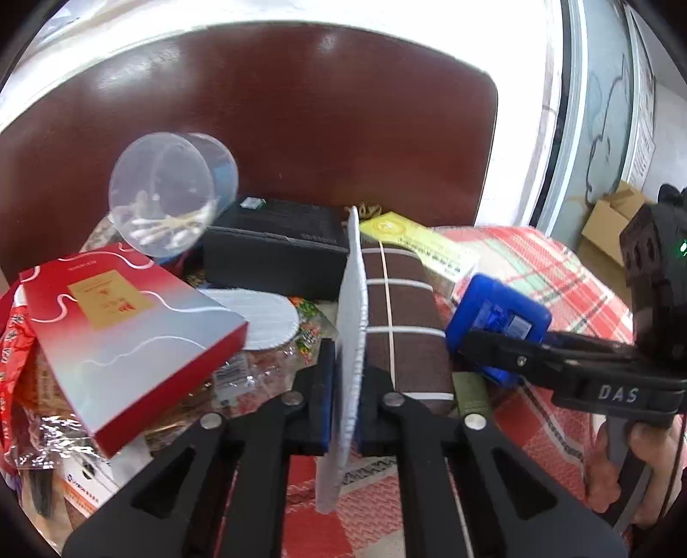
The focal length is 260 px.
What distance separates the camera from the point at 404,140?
257mm

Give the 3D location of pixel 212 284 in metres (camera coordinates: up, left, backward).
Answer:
(-0.003, 0.095, -0.173)

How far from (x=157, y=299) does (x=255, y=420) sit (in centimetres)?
9.5

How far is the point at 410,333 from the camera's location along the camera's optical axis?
0.141 m

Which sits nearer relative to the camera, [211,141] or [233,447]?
[233,447]

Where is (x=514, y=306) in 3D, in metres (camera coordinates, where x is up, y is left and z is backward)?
(-0.015, -0.097, -0.127)

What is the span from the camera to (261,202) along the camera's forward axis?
0.714 feet

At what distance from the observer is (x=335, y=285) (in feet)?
0.618

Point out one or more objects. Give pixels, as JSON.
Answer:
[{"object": "white insole", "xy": [350, 326]}]

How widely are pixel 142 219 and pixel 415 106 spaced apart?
284mm

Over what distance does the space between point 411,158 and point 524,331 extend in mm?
227

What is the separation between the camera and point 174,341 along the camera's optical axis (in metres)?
0.096

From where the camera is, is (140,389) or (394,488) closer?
(140,389)

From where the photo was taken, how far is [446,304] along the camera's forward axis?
208mm

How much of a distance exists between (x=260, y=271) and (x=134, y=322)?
3.74 inches

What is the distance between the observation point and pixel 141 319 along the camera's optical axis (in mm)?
97

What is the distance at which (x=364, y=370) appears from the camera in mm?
90

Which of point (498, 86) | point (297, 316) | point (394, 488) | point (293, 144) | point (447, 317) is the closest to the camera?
point (394, 488)
